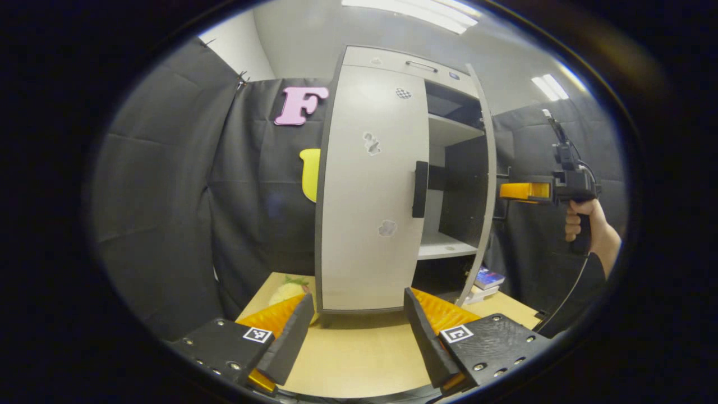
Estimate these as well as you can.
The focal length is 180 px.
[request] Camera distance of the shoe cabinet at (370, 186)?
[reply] About 0.416 metres.
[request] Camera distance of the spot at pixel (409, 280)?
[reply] About 0.463 metres.
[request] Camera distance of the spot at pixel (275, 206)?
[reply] About 0.824 metres.
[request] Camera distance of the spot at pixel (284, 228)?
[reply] About 0.841 metres.
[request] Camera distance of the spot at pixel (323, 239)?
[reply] About 0.420 metres.
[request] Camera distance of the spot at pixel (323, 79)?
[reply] About 0.870 metres.
